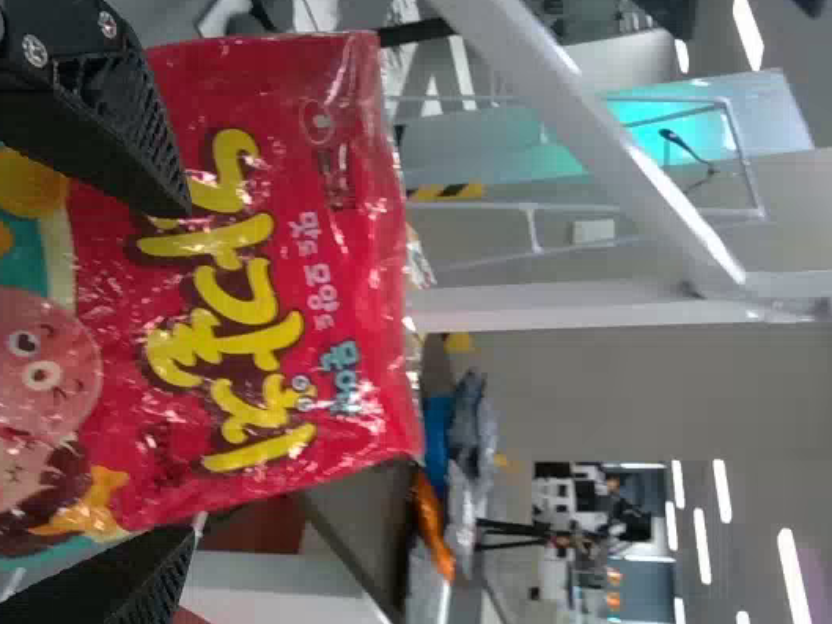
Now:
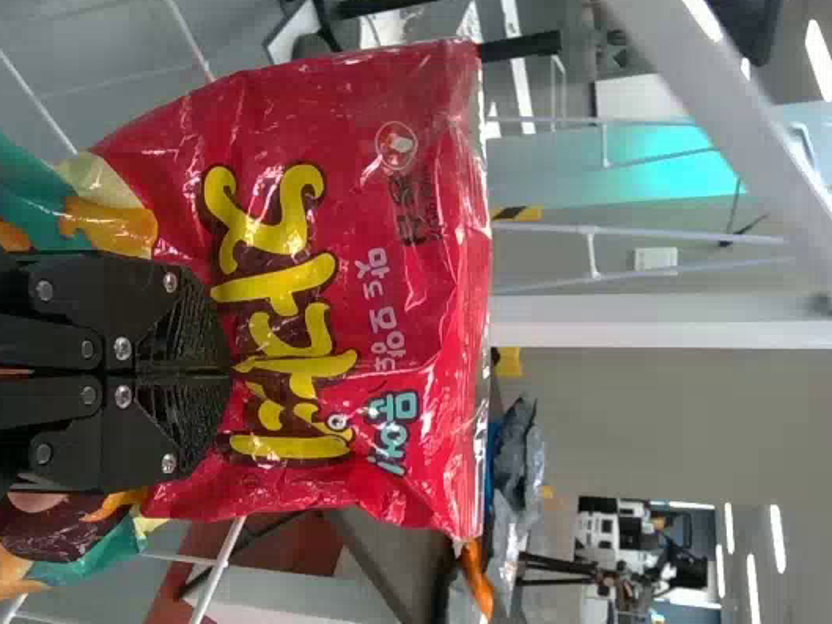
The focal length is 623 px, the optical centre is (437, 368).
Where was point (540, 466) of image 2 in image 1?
[491, 435]
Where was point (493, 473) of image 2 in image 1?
[446, 441]
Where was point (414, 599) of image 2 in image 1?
[377, 568]
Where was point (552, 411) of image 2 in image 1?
[503, 387]
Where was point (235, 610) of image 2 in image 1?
[204, 594]
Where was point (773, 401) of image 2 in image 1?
[706, 362]
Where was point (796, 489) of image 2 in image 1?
[731, 443]
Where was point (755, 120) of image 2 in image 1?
[617, 151]
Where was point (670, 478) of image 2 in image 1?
[616, 440]
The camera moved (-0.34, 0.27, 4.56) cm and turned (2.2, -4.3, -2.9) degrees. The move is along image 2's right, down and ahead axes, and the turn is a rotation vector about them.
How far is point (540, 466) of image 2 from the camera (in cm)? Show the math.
Match in image 1: (491, 435)
Lens distortion: small
With the camera's turn undone = (491, 435) rotated by (-2.2, 4.3, 2.9) degrees = (535, 464)
Disparity in x = 535 - 540 = -5 px, too small to triangulate
Depth by eye ≈ 152.1 cm
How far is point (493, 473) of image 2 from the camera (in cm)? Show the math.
Match in image 1: (446, 441)
Lens distortion: small
With the camera's turn undone = (446, 441) rotated by (-2.2, 4.3, 2.9) degrees = (489, 467)
Disparity in y = 467 - 473 = -6 px, too small to triangulate
Depth by eye ≈ 134.3 cm
